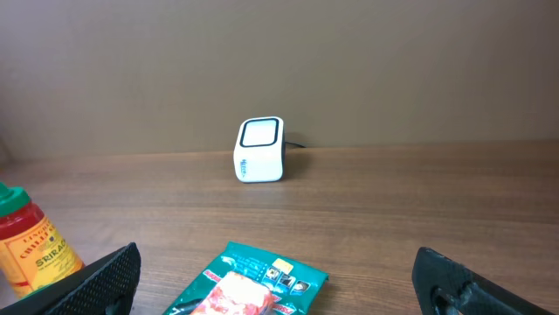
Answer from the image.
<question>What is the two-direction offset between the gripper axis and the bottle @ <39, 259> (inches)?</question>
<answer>Left 9.0 inches, down 5.1 inches</answer>
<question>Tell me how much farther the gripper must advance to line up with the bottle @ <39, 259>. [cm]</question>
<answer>13.1 centimeters</answer>
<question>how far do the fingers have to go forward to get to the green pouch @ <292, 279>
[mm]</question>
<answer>143 millimeters</answer>
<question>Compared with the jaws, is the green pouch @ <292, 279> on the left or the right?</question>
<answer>Right</answer>
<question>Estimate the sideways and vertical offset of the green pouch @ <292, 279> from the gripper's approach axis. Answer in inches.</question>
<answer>Right 0.6 inches, down 6.6 inches</answer>
